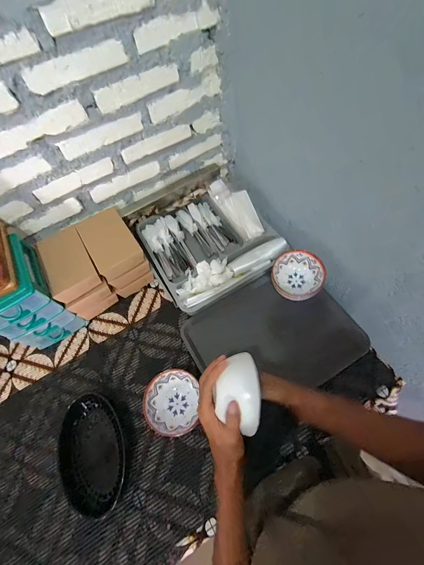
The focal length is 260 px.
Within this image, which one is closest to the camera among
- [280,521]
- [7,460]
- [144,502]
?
[280,521]

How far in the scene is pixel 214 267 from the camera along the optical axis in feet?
2.130

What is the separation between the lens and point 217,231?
77.6cm

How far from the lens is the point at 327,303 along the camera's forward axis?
61.9 centimetres

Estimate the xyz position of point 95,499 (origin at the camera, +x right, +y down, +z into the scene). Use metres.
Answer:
(-0.226, 0.421, 0.507)

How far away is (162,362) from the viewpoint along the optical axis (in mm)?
628

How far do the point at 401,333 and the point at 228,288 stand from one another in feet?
1.352

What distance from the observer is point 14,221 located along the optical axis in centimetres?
61.8

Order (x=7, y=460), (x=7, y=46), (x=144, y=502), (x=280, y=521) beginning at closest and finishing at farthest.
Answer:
(x=280, y=521) < (x=7, y=46) < (x=144, y=502) < (x=7, y=460)

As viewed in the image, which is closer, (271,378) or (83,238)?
(271,378)

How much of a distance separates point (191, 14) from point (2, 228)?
591mm

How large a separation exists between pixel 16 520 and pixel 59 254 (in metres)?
0.547

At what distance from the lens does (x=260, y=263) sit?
64.8 centimetres

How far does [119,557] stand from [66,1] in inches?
37.16

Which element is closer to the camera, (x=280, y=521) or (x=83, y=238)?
(x=280, y=521)

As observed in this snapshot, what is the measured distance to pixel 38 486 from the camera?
1.763 ft

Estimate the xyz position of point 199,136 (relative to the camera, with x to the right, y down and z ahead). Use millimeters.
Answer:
(-34, -401, 720)

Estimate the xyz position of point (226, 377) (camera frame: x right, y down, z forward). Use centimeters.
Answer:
(2.1, 13.7, 37.8)

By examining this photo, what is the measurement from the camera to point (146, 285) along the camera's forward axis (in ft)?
2.420

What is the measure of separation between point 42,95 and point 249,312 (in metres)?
0.610

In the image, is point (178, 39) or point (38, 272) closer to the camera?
point (178, 39)

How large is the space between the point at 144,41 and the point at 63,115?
214 mm

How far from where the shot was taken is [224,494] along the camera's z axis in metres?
0.360
